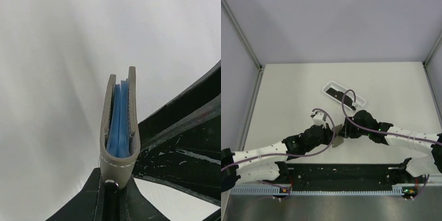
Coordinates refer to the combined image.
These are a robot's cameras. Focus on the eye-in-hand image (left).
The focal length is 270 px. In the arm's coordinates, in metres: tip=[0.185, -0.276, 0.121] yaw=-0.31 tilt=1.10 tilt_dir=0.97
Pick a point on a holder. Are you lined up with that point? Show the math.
Holder: pixel (120, 125)
Spot straight below the gripper: (56, 180)
Error right in the image ≈ -0.011 m, ignoring height (the point only appears right of the landing spot because of the viewpoint)
Error up in the image ≈ 0.023 m
Image right, in the arm's axes = (cos(yaw), sin(yaw)) = (cos(-0.31), sin(-0.31)) = (0.952, -0.305)
Image up, in the arm's axes = (-sin(yaw), cos(yaw)) = (0.305, 0.952)
Move = error right * image right + error up * image up = -0.011 * (0.952, -0.305) + 0.023 * (0.305, 0.952) = (-0.003, 0.025) m
Target = tip + move = (0.185, -0.276) + (-0.003, 0.025) = (0.182, -0.251) m
Distance to move = sqrt((-0.003)^2 + 0.025^2) = 0.025 m
Lined up (within 0.02 m)? 0.025 >= 0.02, so no
